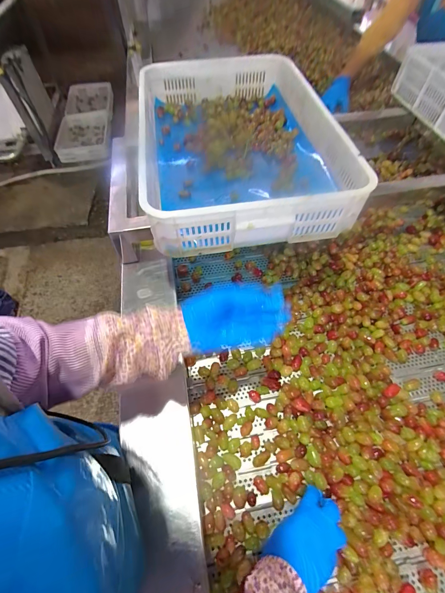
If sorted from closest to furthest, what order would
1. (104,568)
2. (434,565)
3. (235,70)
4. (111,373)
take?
(104,568), (111,373), (434,565), (235,70)

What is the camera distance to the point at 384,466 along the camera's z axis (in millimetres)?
470

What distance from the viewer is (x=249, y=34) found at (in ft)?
4.298

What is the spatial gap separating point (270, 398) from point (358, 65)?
1.286m

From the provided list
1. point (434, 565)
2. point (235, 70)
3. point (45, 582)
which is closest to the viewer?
point (45, 582)

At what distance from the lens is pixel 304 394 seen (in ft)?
1.740

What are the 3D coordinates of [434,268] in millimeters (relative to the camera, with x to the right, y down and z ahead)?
(534, -70, 694)

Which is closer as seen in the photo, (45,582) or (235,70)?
(45,582)

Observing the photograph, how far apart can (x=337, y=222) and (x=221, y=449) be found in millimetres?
456

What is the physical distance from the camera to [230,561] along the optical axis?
40.5 cm

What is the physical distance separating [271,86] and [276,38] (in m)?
0.826

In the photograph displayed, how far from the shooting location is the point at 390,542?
16.49 inches

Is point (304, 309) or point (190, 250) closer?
point (190, 250)

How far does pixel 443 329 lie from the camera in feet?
2.002

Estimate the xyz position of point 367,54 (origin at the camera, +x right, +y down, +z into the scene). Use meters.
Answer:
(0.549, -0.916, 1.045)

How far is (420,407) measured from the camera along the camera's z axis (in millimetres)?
523

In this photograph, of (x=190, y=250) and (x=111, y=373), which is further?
(x=190, y=250)

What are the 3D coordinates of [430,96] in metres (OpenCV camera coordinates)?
(0.529, -0.511, 0.704)

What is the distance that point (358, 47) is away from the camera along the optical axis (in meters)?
1.036

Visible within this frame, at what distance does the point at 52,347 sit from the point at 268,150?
605 mm

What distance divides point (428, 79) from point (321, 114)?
383 millimetres

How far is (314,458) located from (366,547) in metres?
0.126

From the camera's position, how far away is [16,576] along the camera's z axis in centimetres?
13.8
